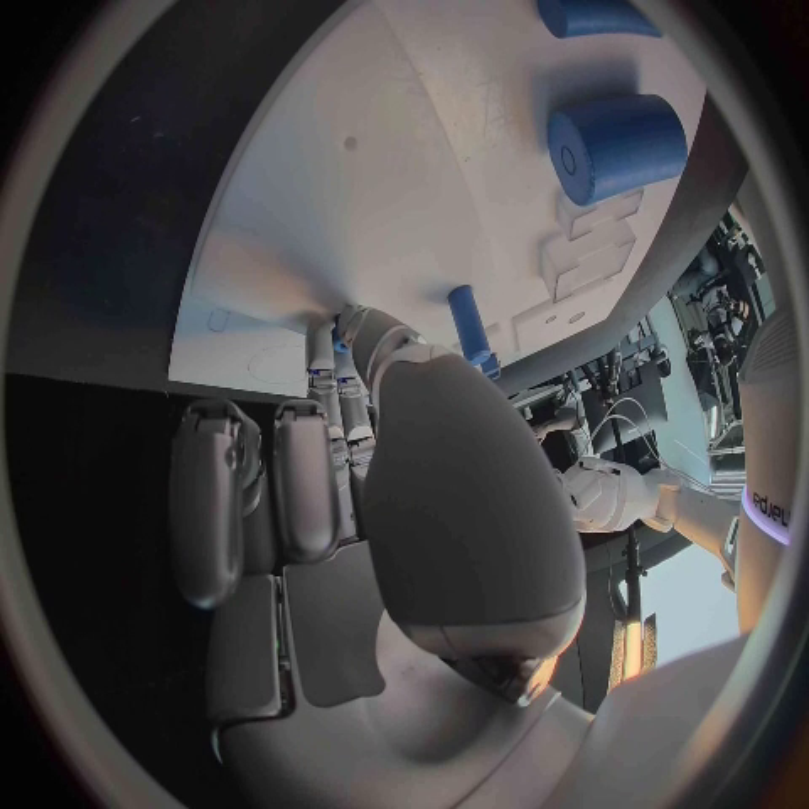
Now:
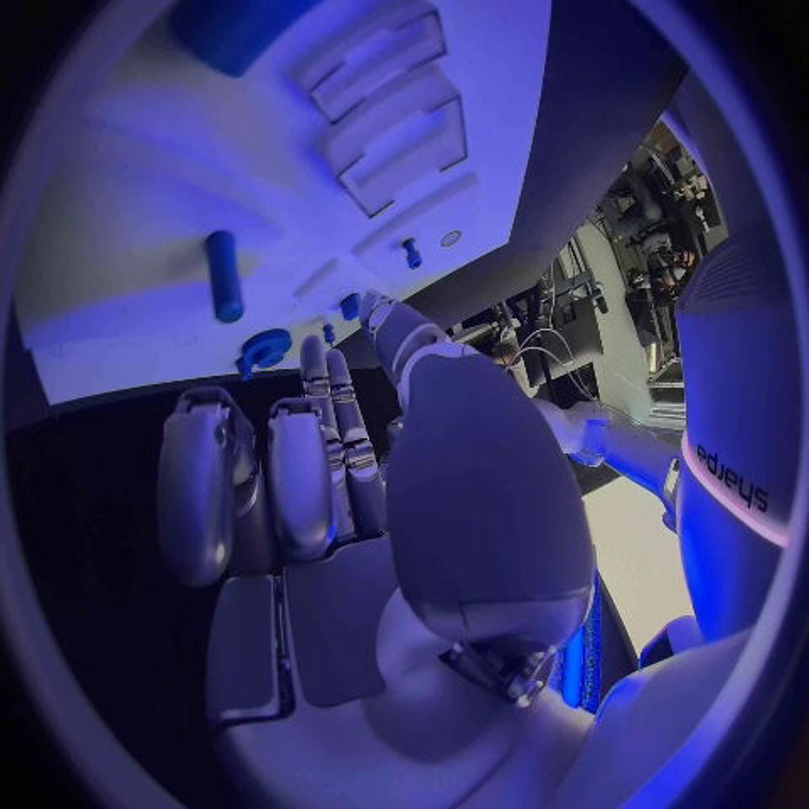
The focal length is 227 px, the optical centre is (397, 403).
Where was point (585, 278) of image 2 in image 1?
[650, 342]
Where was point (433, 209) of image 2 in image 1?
[578, 297]
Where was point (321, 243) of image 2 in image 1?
[500, 310]
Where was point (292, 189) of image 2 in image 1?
[512, 267]
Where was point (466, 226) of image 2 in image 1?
[590, 309]
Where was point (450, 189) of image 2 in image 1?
[592, 283]
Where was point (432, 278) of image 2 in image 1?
[545, 346]
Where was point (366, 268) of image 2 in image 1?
[513, 335]
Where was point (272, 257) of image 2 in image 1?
hidden
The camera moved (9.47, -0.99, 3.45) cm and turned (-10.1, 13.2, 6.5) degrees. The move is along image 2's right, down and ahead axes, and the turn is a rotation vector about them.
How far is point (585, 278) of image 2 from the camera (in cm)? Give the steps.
In image 1: (650, 342)
Lens distortion: too large to triangulate
Estimated depth ≈ 104.0 cm
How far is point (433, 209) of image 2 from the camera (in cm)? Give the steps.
In image 1: (578, 297)
Lens distortion: too large to triangulate
Estimated depth ≈ 15.4 cm
